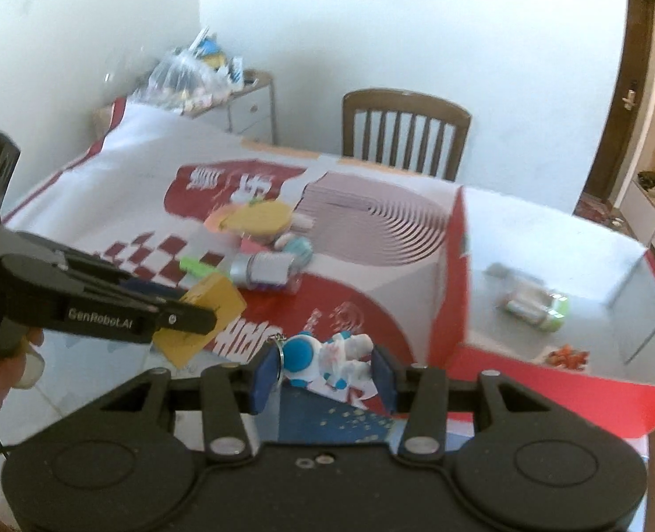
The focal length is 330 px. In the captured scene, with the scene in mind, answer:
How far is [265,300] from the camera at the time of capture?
13.35 inches

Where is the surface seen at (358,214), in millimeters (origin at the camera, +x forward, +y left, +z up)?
(453, -43, 71)

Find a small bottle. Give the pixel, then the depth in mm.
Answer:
(536, 307), 295 mm

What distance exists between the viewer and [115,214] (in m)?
0.470

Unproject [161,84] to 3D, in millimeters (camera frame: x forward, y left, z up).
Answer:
(780, 490, 543)

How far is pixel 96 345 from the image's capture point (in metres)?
0.284

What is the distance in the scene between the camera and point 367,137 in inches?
45.03

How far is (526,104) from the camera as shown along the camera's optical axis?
890 millimetres

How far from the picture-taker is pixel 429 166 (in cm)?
116.5

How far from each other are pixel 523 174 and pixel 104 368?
1.327 metres

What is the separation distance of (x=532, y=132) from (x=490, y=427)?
1.240 metres

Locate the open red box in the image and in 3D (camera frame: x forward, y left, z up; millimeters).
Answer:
(554, 327), at (287, -243, -64)

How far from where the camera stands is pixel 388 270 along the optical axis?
1.243ft

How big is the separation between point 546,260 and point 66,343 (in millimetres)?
573

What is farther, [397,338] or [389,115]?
[389,115]

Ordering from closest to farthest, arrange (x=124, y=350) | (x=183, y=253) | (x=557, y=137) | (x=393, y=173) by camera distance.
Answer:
1. (x=124, y=350)
2. (x=183, y=253)
3. (x=393, y=173)
4. (x=557, y=137)

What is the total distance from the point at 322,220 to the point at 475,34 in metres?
0.937

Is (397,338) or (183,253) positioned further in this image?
(183,253)

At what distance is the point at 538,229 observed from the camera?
319 mm
